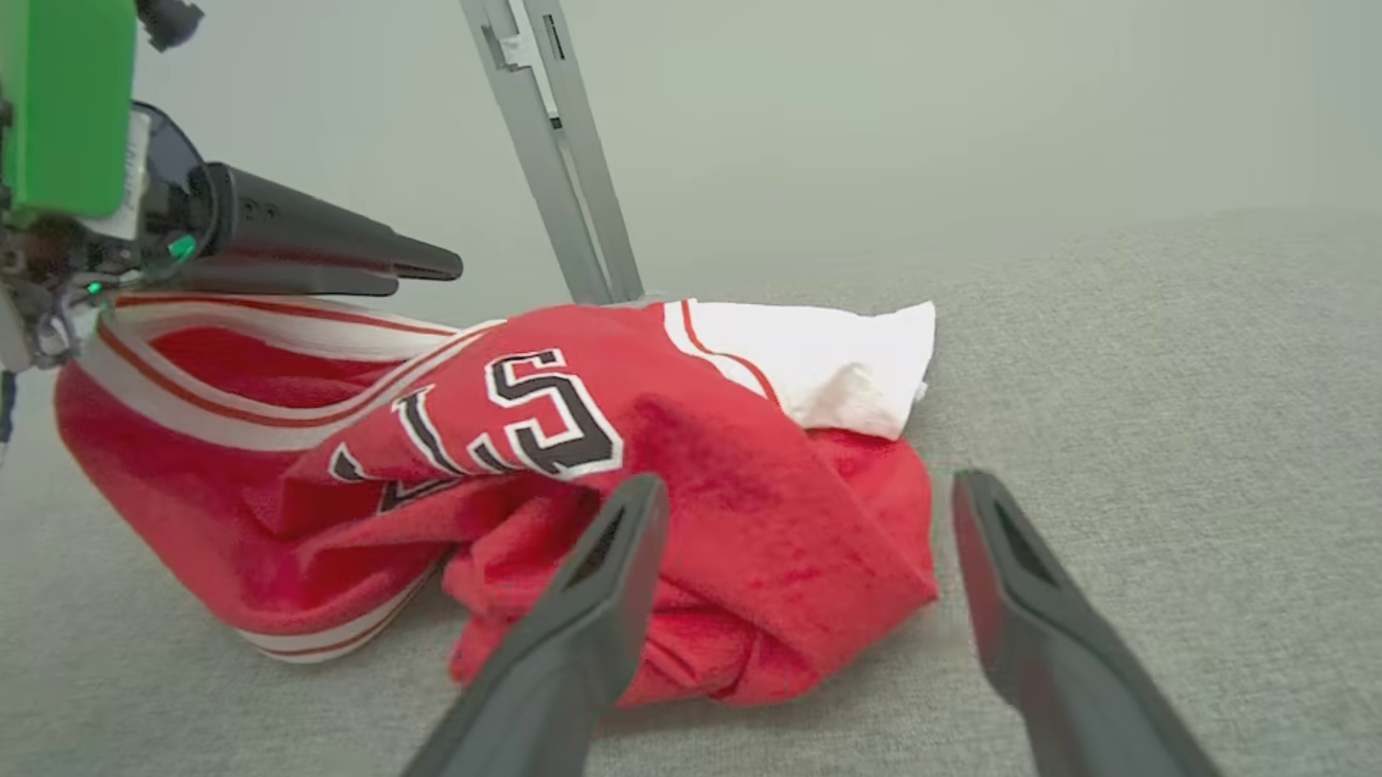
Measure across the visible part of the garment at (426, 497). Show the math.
Real size ≈ 24.5 cm
Opposite edges: (104, 493), (930, 505)
Size in the image = sqrt((930 - 104)^2 + (505 - 493)^2) = 826 px
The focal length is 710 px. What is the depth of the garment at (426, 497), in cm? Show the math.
Distance from the camera = focal length * real size / size in the image = 710 * 24.5 / 826 = 21.1 cm
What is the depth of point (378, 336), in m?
0.274
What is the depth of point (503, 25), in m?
0.598
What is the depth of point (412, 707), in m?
0.205
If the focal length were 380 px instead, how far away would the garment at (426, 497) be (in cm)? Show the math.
Distance from the camera = focal length * real size / size in the image = 380 * 24.5 / 826 = 11.3 cm
